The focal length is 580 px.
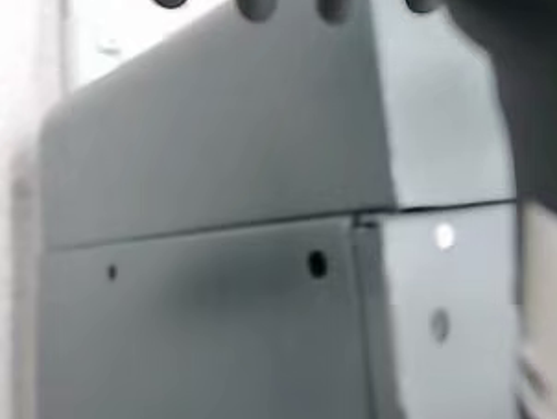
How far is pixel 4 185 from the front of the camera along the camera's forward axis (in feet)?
1.76

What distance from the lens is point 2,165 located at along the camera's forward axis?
538 mm

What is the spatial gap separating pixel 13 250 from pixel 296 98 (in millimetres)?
379

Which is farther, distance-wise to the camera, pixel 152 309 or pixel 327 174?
pixel 152 309

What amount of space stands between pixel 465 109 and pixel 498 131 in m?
0.03

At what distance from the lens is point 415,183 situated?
213mm

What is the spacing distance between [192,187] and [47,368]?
0.23 m

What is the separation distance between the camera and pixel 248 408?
10.27 inches

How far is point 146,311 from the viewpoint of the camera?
334 mm

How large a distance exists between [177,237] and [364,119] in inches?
5.47

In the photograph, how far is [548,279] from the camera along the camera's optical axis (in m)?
0.09

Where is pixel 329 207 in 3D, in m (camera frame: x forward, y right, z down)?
(0.227, 0.020, -0.001)

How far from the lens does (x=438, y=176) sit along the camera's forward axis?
223mm

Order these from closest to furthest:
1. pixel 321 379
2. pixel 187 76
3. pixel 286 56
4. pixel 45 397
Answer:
pixel 321 379 → pixel 286 56 → pixel 187 76 → pixel 45 397

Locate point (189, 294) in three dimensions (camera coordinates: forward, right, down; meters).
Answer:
(0.301, -0.045, 0.043)

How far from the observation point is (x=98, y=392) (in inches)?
14.99

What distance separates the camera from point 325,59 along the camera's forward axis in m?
0.23

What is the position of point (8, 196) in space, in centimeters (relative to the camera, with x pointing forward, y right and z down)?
(53.4, -23.8, -1.2)

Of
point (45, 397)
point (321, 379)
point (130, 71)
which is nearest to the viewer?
point (321, 379)

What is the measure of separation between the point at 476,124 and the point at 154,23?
46.2cm

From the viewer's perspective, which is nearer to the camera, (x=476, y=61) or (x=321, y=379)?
(x=321, y=379)

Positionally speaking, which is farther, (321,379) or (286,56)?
(286,56)

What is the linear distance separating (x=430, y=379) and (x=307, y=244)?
0.07 metres
